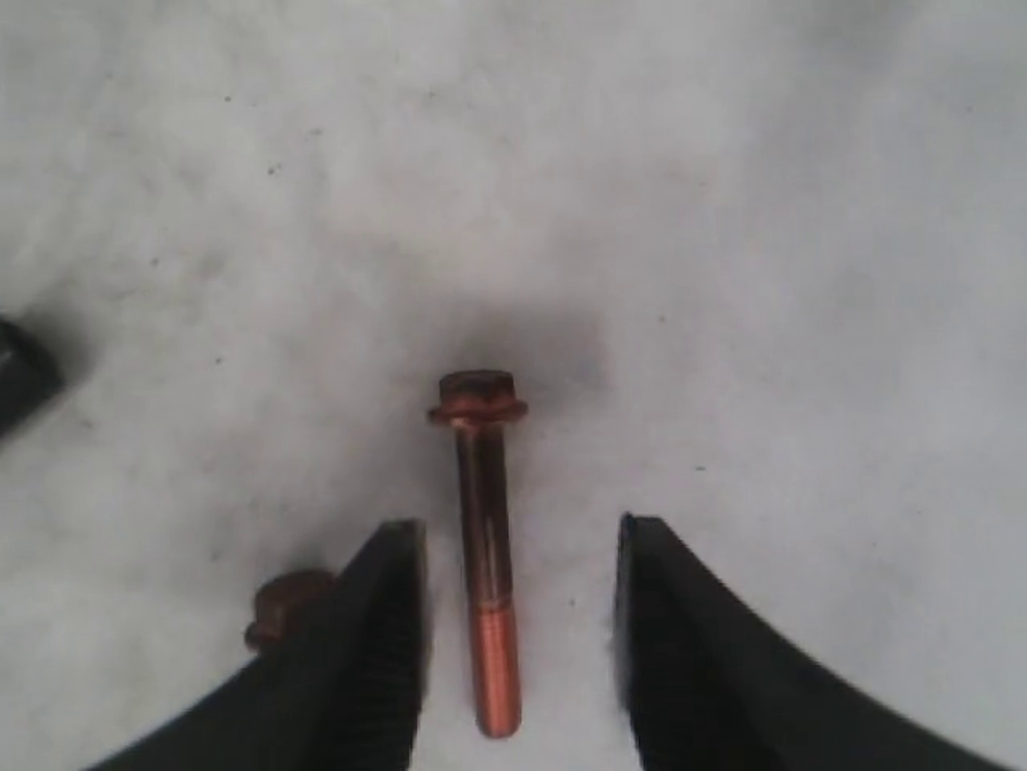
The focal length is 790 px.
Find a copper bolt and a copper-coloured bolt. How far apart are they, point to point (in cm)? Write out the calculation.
Copper bolt: at (478, 400), depth ~ 15.8 cm
Copper-coloured bolt: at (286, 598), depth ~ 15.1 cm
Gap in the image plane ~ 5.1 cm
Depth gap = 15.8 - 15.1 = 0.7 cm
Total distance = sqrt(gap in the image plane**2 + depth gap**2) = sqrt(5.1**2 + 0.7**2) = 5.1 cm
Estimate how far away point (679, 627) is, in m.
0.084
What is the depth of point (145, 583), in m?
0.155
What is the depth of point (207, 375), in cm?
15.9
